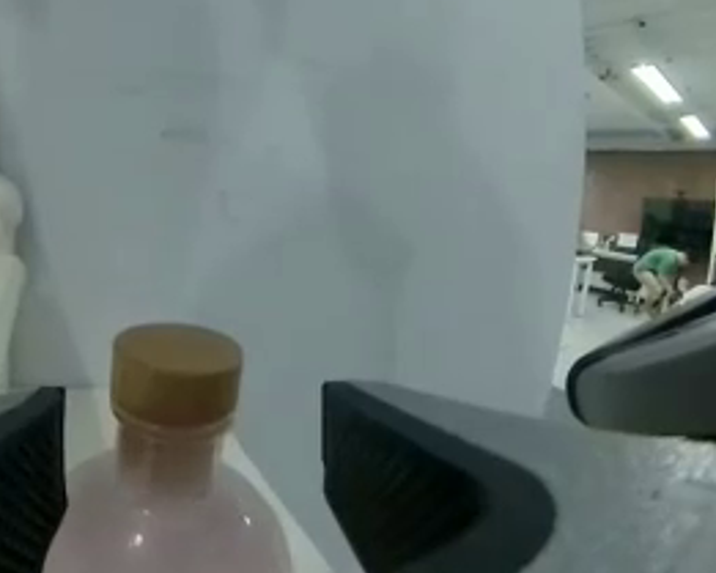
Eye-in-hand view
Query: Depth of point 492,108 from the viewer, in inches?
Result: 17.2 in
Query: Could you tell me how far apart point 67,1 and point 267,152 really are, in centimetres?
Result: 17.6 cm
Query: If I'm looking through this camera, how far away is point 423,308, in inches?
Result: 16.9 in
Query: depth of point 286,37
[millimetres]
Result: 274 mm
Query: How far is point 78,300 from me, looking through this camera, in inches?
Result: 9.0 in
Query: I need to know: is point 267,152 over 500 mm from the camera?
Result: No
